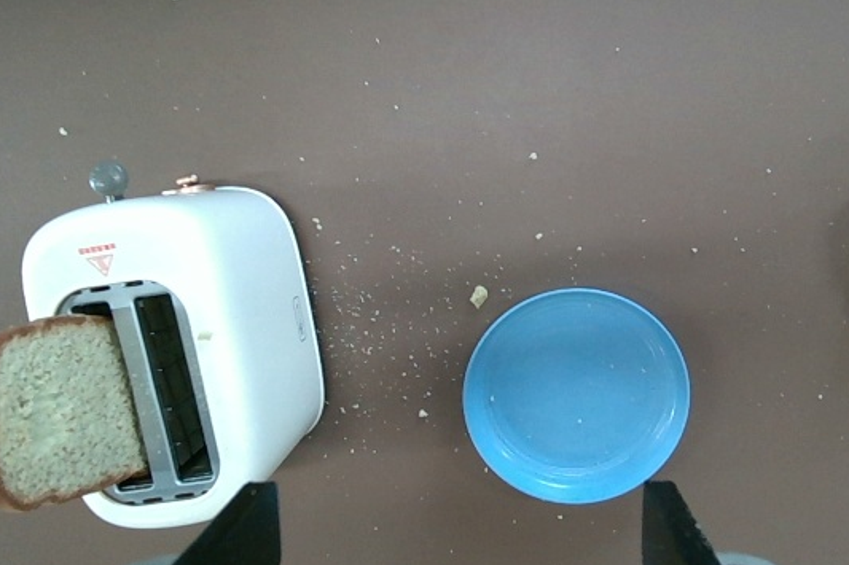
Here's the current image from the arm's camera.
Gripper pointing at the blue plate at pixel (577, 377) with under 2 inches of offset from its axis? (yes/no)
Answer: No
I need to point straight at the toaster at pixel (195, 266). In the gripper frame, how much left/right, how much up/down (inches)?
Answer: Left by 7.3 inches / up by 1.5 inches
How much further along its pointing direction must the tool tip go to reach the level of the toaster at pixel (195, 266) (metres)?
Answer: 0.228 metres
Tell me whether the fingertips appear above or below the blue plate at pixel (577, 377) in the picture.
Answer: Below
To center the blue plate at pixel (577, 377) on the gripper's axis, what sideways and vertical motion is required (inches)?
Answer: Right by 3.0 inches / down by 3.0 inches
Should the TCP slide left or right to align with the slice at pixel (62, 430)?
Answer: Left
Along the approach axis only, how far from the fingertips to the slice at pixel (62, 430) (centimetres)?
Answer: 18.9 centimetres
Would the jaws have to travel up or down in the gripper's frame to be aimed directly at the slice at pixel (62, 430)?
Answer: Down
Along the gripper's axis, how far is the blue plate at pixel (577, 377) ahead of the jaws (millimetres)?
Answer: 386 millimetres
